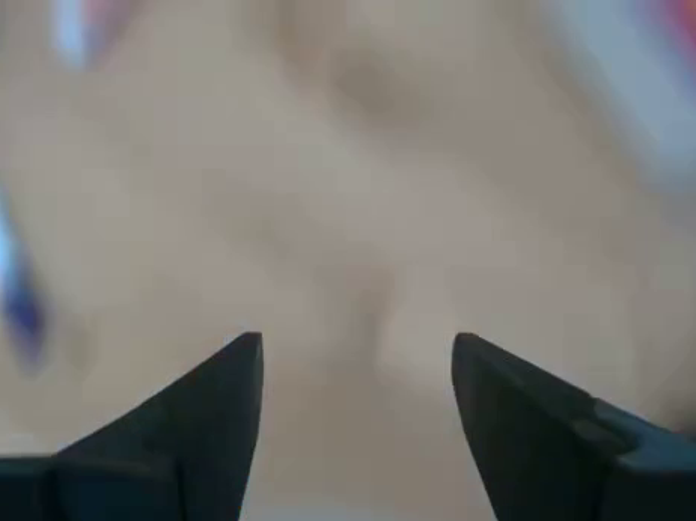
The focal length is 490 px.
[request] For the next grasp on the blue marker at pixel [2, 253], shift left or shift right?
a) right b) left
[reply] b
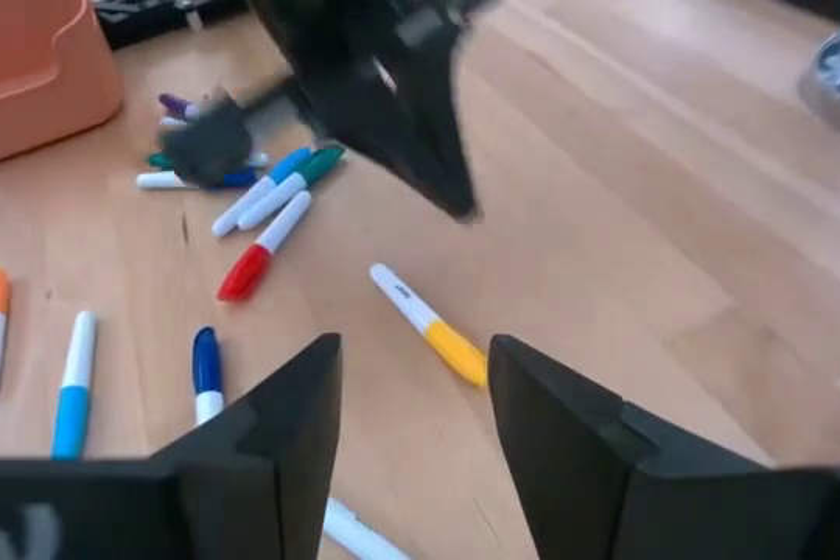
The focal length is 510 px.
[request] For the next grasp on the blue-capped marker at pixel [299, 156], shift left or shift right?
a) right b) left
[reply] b
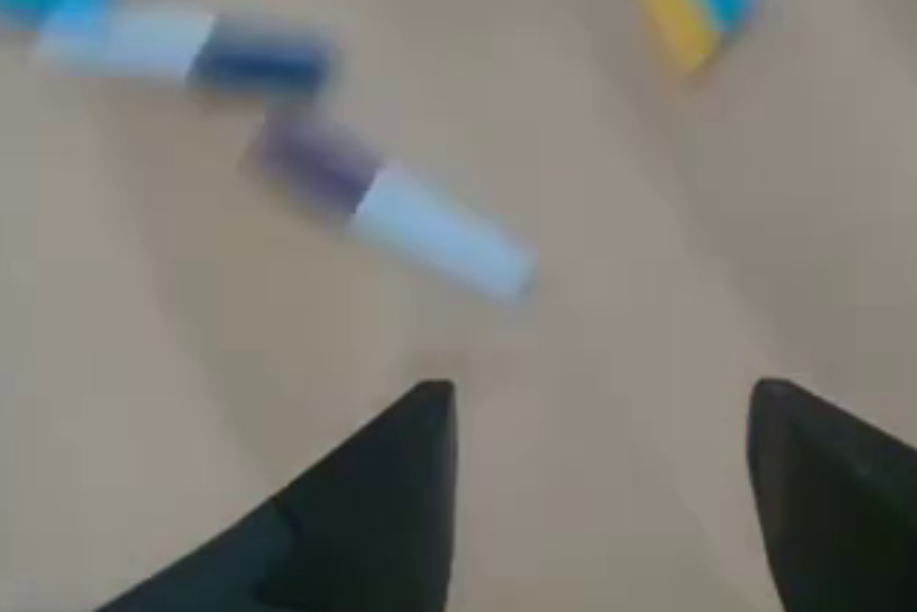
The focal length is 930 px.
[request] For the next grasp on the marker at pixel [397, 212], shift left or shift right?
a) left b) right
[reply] a
